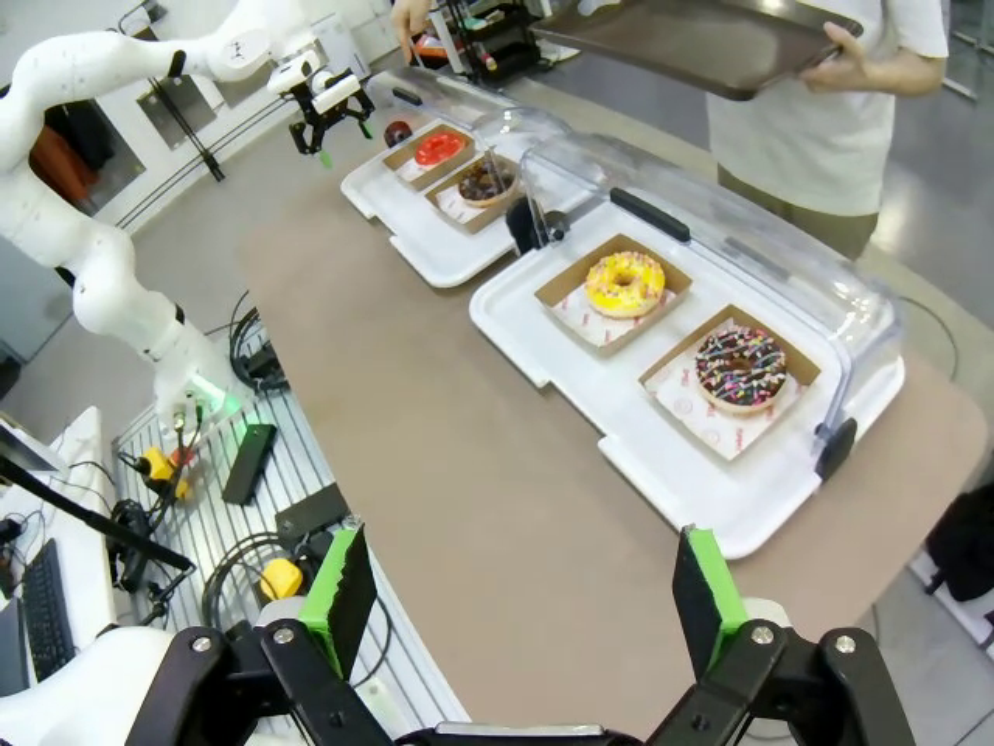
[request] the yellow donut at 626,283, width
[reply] 9 cm.
